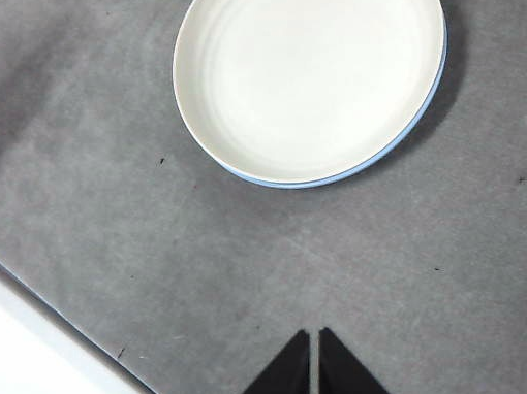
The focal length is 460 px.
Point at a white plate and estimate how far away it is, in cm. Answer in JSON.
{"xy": [300, 81], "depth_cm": 36.3}
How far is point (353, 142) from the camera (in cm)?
33.3
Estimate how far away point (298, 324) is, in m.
0.322
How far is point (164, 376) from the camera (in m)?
0.343
